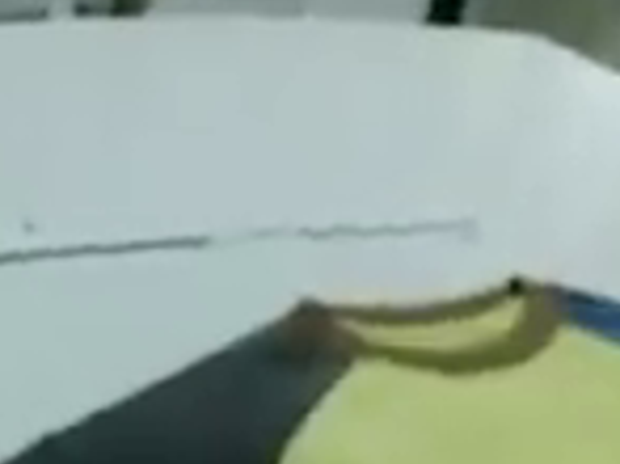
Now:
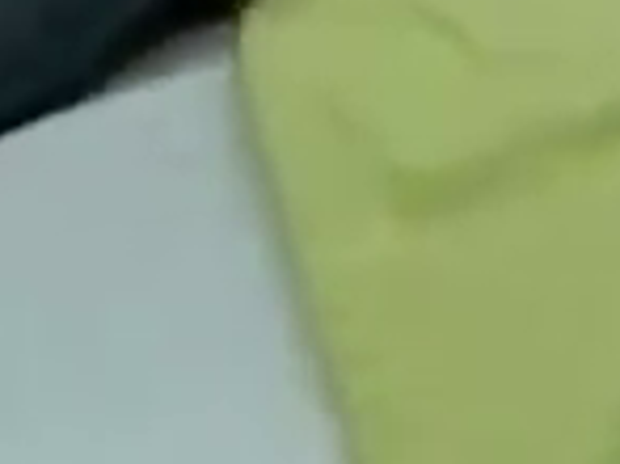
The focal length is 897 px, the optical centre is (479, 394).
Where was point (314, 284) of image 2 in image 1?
out of view
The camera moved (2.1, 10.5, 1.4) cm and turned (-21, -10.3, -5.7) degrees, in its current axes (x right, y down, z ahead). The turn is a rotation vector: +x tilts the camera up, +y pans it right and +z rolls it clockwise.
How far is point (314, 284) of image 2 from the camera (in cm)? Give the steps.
Match in image 1: out of view, so can't triangulate
Estimated depth ≈ 17.5 cm
